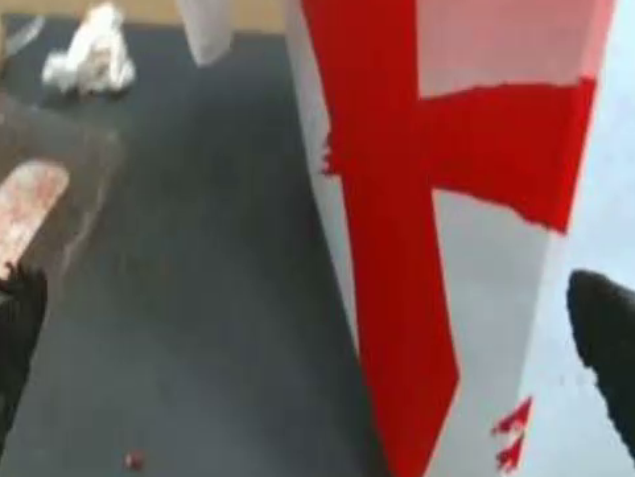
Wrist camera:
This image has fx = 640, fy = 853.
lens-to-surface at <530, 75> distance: 16.8 cm
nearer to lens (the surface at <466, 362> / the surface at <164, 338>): the surface at <466, 362>
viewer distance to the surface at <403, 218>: 21.2 cm
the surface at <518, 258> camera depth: 18.5 cm
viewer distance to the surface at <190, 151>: 44.9 cm
